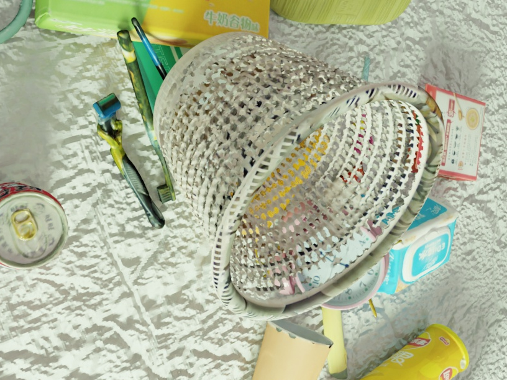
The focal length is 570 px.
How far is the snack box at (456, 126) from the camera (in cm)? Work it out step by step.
Opposite edges: (455, 93), (455, 179)
True size across the view ≈ 11.8 cm
Size in pixels = 179 − 93 = 86 px
Depth = focal length × true size ÷ size in pixels = 570 × 11.8 ÷ 86 = 78.2 cm
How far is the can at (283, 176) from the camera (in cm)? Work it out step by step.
Opposite edges: (326, 129), (241, 237)
True size across the view ≈ 15.2 cm
Size in pixels = √((326 − 241)² + (237 − 129)²) = 137 px
Depth = focal length × true size ÷ size in pixels = 570 × 15.2 ÷ 137 = 63.2 cm
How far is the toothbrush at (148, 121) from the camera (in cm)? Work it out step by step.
Opposite edges: (126, 30), (171, 200)
True size across the view ≈ 16.5 cm
Size in pixels = √((171 − 126)² + (200 − 30)²) = 176 px
Depth = focal length × true size ÷ size in pixels = 570 × 16.5 ÷ 176 = 53.4 cm
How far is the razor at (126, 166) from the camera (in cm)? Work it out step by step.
Opposite edges: (105, 96), (155, 228)
True size across the view ≈ 13.8 cm
Size in pixels = √((155 − 105)² + (228 − 96)²) = 141 px
Depth = focal length × true size ÷ size in pixels = 570 × 13.8 ÷ 141 = 55.8 cm
